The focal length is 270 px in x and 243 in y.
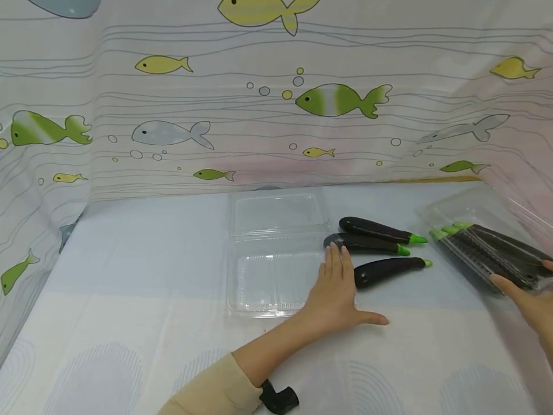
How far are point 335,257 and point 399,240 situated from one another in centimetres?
16.0

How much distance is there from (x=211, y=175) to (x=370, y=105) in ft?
1.238

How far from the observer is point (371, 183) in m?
0.702

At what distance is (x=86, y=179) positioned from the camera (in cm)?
54.3

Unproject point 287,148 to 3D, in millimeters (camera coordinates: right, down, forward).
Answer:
(23, -143, 592)

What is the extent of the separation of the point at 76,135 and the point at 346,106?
0.503 m

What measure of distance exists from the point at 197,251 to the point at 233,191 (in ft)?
0.671

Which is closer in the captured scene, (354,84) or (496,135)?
(354,84)

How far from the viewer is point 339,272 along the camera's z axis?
0.459 metres

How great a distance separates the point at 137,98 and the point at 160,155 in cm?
14.6

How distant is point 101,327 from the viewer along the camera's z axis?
1.521 feet

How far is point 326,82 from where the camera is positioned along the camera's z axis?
0.487m

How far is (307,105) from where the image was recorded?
1.701 ft

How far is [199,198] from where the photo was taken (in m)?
0.667

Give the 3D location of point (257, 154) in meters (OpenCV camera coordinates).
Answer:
(-0.043, -0.132, 0.609)

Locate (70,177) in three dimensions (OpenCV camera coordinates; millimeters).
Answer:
(-432, -71, 531)

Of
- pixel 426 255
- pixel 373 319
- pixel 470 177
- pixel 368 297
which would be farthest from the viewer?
pixel 470 177

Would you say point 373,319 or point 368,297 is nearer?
point 373,319

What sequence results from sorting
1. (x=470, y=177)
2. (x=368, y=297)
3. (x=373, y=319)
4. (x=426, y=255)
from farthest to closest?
(x=470, y=177), (x=426, y=255), (x=368, y=297), (x=373, y=319)

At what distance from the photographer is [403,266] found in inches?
20.80

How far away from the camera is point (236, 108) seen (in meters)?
0.512

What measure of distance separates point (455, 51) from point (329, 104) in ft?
0.671

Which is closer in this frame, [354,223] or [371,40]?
[371,40]
